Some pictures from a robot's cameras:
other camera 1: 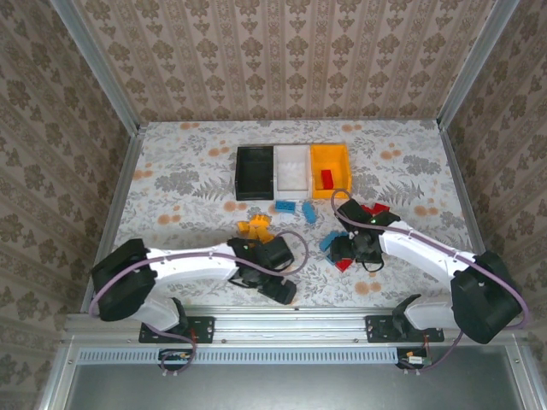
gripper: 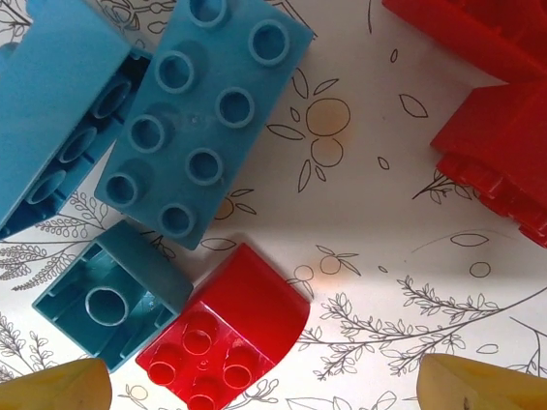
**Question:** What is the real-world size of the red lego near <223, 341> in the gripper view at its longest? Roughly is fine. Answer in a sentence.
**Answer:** It measures roughly 5 cm.

